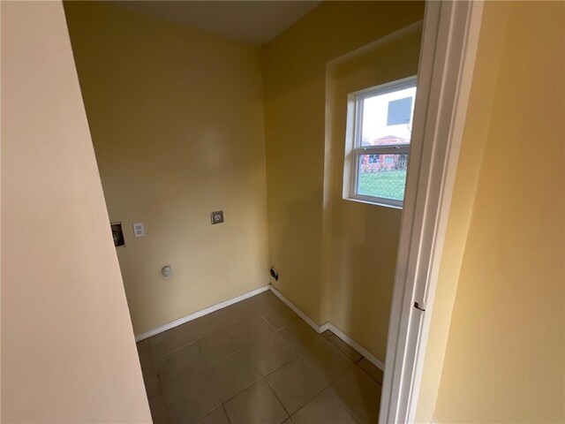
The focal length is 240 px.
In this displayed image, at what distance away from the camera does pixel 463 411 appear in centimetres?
111

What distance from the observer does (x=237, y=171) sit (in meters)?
2.21

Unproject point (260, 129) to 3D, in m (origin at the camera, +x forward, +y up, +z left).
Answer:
(2.25, 0.78, 0.20)

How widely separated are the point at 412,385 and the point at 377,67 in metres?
1.62

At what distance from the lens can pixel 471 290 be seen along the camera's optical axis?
0.97 m

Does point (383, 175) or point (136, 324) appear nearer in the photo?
point (383, 175)

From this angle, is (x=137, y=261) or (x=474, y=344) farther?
(x=137, y=261)

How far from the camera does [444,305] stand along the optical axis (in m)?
0.99

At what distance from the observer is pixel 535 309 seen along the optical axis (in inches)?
32.7

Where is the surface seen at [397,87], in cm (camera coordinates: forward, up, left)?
(138, 72, -67)

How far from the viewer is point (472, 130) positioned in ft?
2.57

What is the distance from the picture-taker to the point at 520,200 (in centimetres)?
80

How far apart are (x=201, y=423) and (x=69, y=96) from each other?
1753 millimetres

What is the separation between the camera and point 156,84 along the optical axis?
1.72 m

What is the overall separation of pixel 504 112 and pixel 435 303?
719 millimetres

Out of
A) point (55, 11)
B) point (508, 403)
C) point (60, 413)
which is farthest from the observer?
point (508, 403)

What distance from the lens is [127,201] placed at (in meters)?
1.75

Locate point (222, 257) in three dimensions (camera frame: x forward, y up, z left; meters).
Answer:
(2.32, -0.44, 0.59)

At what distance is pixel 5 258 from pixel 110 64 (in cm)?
171

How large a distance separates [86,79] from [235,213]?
4.59 feet

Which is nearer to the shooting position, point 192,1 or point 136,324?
point 192,1

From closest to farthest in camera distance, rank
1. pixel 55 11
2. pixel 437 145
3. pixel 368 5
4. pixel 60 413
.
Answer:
pixel 55 11 → pixel 60 413 → pixel 437 145 → pixel 368 5

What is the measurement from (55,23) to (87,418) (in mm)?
739
